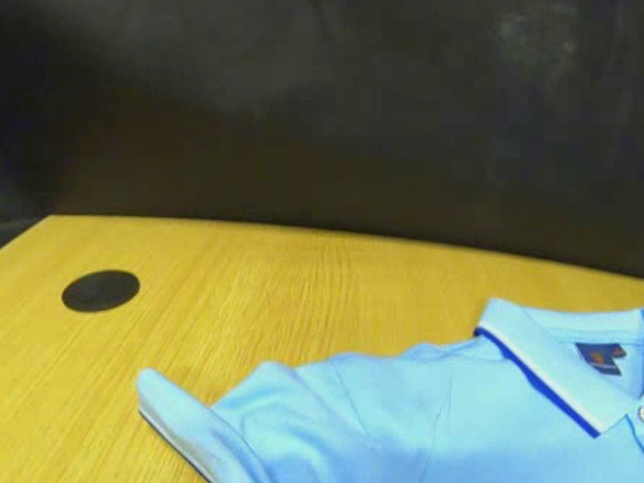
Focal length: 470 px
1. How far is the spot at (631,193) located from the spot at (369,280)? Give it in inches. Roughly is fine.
10 inches.
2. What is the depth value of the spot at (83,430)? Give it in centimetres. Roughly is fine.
17 centimetres.
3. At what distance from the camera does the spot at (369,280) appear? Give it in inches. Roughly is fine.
13 inches.
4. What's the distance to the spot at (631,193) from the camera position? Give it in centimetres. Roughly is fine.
34 centimetres.
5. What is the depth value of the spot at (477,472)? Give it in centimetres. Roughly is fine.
17 centimetres.
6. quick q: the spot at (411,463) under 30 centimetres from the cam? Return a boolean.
True
